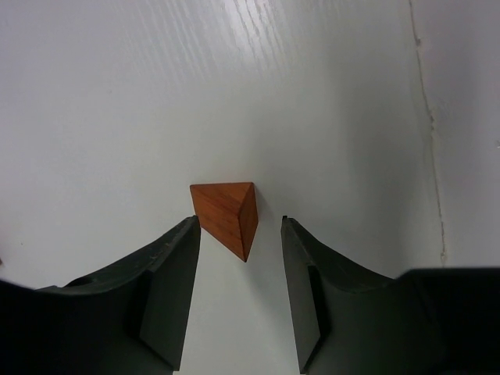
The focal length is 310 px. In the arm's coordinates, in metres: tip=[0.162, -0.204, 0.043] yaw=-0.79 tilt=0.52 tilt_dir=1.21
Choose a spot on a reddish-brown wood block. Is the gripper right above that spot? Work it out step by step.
Reddish-brown wood block: pixel (224, 206)
Going straight down, the gripper lands at: (244, 215)
Offset right in the picture: about -0.012 m
Offset up in the picture: about 0.002 m
Picture right, in the arm's axes = (cos(yaw), sin(yaw)) = (cos(-0.79), sin(-0.79)) = (0.704, -0.710)
Picture up, in the arm's axes = (-sin(yaw), cos(yaw)) = (0.710, 0.704)
Move = offset right * picture right + offset up * picture up = -0.012 * (0.704, -0.710) + 0.002 * (0.710, 0.704) = (-0.007, 0.010) m
Target = tip + move = (0.162, -0.204) + (-0.007, 0.010) = (0.155, -0.194) m
Distance to move = sqrt((-0.007)^2 + 0.010^2) = 0.012 m
Lined up (within 0.02 m)? 0.012 < 0.02, so yes
